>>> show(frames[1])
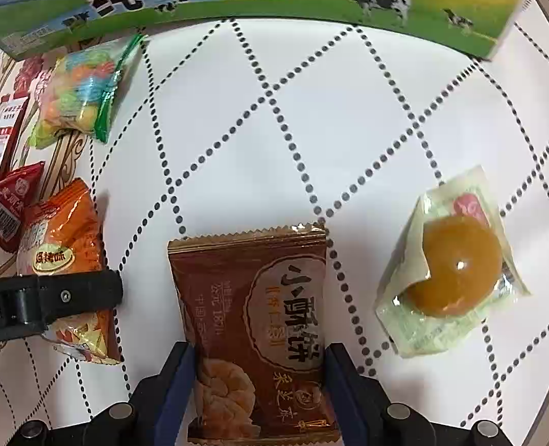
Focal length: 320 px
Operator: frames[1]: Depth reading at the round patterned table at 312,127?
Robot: The range from the camera to the round patterned table at 312,127 is 131 mm.
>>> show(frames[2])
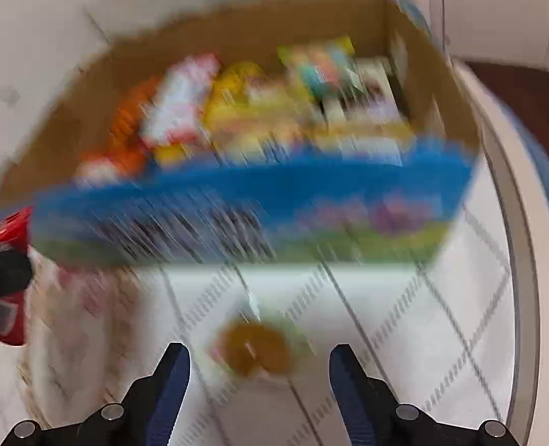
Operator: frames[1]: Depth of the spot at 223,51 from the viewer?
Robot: In camera coordinates, the spot at 223,51 has a depth of 148 mm.
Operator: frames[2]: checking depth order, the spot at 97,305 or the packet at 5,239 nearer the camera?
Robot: Between the spot at 97,305 and the packet at 5,239, the one more in the foreground is the packet at 5,239.
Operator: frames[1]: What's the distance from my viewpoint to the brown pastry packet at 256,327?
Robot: The brown pastry packet at 256,327 appears at a camera distance of 106 mm.
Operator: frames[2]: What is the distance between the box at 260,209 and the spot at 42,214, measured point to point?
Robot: The estimated distance from the spot at 42,214 to the box at 260,209 is 149 mm.
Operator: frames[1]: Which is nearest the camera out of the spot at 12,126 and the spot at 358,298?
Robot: Comparing how far the spot at 12,126 and the spot at 358,298 are from the camera, the nearer is the spot at 358,298.
